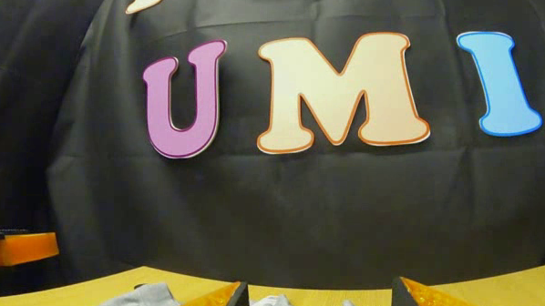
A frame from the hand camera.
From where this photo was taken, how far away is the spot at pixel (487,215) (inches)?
18.6 in
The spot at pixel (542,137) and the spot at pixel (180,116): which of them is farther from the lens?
the spot at pixel (180,116)
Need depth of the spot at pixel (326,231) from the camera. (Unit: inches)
22.6 in
